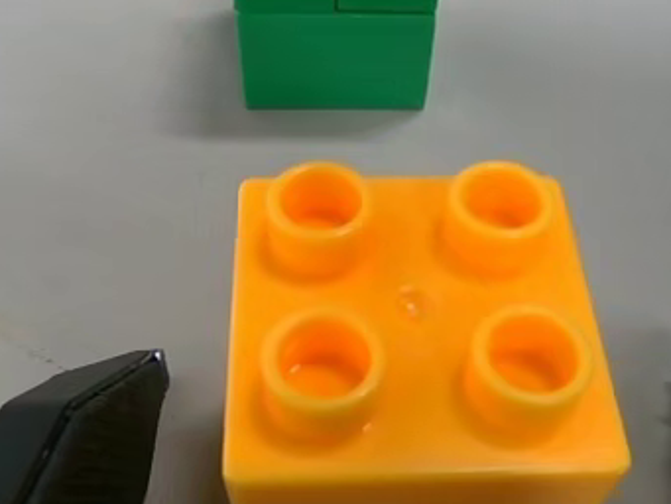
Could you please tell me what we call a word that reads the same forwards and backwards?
A word that reads the same forwards and backwards is called a palindrome.

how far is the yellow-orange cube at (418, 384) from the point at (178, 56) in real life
0.103 metres

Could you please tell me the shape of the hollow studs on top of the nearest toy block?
Round, like short cylinders

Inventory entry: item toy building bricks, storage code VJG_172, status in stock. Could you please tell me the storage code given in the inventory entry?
The storage code is VJG_172.

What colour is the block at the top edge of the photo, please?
The block at the top edge is green.

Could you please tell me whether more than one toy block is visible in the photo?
Yes, more than one toy block is visible.

